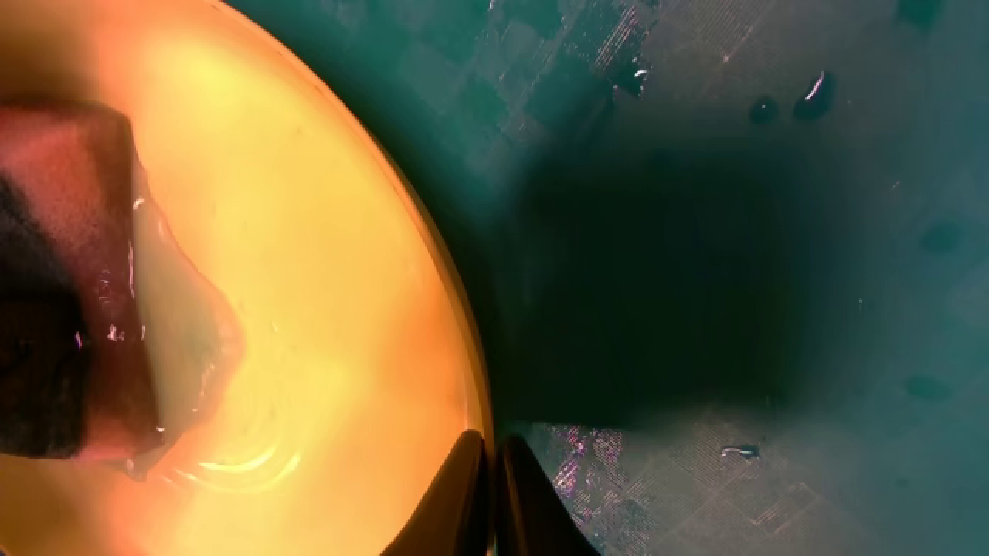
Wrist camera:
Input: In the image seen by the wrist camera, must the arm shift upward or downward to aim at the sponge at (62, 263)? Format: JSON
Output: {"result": "up"}
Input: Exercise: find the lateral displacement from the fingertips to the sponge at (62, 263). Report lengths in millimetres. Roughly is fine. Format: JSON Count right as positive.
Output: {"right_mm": -111}
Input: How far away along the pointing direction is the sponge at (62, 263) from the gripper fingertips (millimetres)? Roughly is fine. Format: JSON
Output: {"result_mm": 45}
